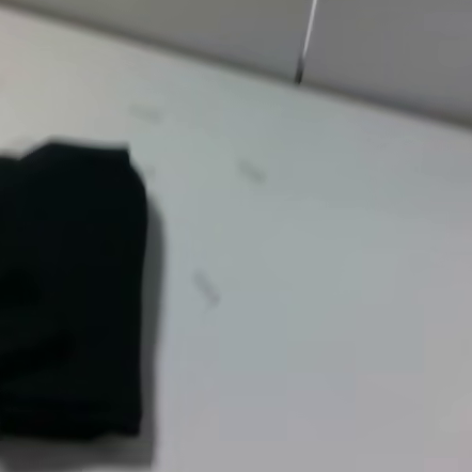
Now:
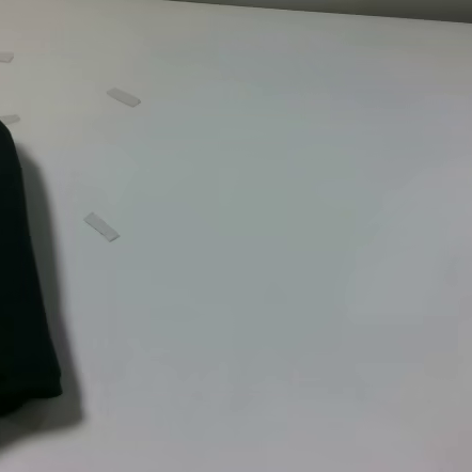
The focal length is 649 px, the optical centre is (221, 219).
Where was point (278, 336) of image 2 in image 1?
out of view
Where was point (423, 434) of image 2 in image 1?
out of view
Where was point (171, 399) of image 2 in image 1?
out of view
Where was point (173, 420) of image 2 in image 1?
out of view
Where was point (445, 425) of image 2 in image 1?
out of view
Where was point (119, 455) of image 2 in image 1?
out of view
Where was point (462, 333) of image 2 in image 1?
out of view
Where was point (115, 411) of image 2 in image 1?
out of view
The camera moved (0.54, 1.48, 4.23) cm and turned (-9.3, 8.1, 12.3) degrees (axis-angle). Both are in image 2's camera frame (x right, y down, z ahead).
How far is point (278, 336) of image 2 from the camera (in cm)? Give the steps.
Match in image 1: out of view, so can't triangulate
Depth ≈ 41.1 cm
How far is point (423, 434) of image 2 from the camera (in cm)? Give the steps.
Match in image 1: out of view, so can't triangulate
Depth ≈ 37.0 cm
